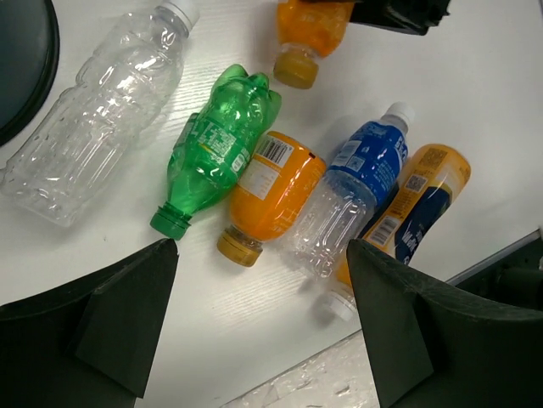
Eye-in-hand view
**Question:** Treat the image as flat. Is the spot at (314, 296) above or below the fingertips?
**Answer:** Below

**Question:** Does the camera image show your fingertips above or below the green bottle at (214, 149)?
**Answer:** Below

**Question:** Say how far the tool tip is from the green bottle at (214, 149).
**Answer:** 13.9 cm

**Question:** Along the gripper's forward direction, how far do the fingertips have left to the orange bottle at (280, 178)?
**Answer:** 11.1 cm

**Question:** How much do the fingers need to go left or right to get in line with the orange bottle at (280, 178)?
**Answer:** Right by 1.2 cm

